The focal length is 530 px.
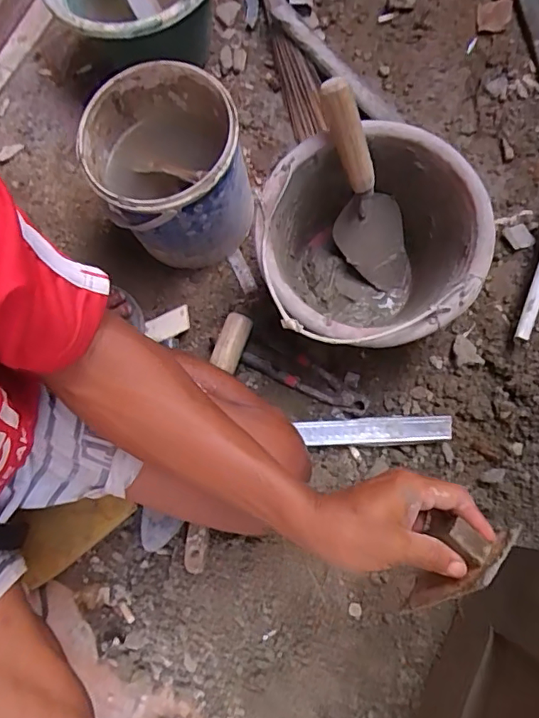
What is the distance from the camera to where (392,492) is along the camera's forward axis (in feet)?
1.237

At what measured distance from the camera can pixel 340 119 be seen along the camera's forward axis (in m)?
0.537

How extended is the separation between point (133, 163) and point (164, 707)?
0.689 meters

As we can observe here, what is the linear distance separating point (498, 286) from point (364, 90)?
0.347 m

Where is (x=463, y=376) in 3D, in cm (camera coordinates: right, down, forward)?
(24.1, 2.2, 65.2)

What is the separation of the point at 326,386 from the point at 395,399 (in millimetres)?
89

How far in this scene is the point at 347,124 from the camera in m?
0.539

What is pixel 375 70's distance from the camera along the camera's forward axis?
793 millimetres

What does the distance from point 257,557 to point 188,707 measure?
8.67 inches

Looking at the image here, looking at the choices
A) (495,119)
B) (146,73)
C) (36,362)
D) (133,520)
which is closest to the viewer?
(36,362)

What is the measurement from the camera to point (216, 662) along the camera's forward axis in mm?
660

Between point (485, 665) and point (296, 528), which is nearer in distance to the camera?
point (296, 528)

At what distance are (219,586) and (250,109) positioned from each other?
0.668 m

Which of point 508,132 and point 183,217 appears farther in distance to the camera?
point 508,132

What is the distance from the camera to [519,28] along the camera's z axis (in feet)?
2.534

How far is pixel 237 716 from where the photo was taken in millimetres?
656

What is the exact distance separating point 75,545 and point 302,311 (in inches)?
15.28

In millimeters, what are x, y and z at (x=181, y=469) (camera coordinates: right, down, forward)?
(-68, 86, 409)

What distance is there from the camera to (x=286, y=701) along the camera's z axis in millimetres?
653

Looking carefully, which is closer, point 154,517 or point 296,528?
point 296,528

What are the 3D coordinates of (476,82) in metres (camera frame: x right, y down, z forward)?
(0.307, -0.410, 0.779)

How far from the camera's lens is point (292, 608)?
0.654 meters

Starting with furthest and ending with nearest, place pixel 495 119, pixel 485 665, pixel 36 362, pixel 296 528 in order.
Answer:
pixel 495 119 > pixel 485 665 > pixel 296 528 > pixel 36 362
